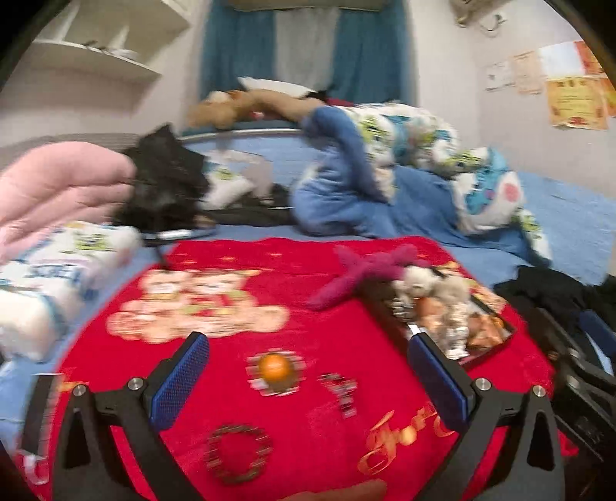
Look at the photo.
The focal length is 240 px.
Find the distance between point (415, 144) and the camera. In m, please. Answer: roughly 1.003 metres
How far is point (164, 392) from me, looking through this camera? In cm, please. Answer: roughly 6.1 centimetres
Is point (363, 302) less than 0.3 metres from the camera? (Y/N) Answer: N
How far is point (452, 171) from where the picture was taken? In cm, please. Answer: roughly 87.5 centimetres
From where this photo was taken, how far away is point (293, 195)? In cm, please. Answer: roughly 93.8 centimetres
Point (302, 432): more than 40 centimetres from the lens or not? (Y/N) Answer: N
